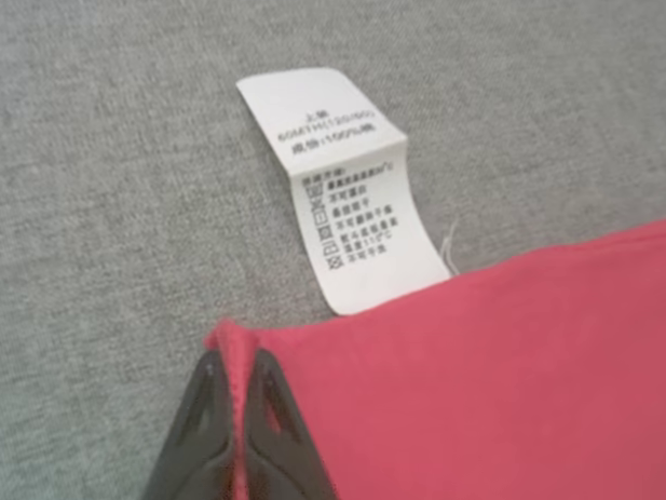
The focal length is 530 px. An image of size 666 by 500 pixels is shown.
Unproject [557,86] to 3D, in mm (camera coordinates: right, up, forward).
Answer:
(57, 41, 155)

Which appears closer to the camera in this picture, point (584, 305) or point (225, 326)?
point (225, 326)

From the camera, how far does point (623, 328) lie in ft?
0.41

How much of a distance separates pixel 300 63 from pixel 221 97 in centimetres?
2.3

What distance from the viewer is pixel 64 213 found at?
98mm

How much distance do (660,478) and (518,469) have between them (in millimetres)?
32

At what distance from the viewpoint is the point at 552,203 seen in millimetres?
136

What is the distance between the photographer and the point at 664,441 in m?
0.12

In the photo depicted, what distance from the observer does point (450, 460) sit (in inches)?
3.89

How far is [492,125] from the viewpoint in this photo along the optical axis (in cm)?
14.1

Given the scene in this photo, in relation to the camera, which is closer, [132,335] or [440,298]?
[132,335]

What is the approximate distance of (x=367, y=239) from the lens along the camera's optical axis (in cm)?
11.6

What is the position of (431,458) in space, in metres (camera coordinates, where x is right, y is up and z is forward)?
(0.018, -0.038, 0.098)

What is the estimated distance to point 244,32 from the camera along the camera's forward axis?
0.13 m

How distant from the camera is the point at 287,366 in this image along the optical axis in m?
0.10

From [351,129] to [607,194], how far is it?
6.7cm

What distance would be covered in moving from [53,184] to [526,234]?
103mm

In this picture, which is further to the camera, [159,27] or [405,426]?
[159,27]

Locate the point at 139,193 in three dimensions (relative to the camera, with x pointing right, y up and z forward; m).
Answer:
(-0.039, 0.012, 0.104)

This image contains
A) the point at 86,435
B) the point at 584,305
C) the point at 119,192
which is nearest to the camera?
the point at 86,435

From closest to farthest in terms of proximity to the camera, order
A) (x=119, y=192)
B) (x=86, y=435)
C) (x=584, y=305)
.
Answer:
(x=86, y=435) → (x=119, y=192) → (x=584, y=305)

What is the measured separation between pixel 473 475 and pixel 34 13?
0.14 m
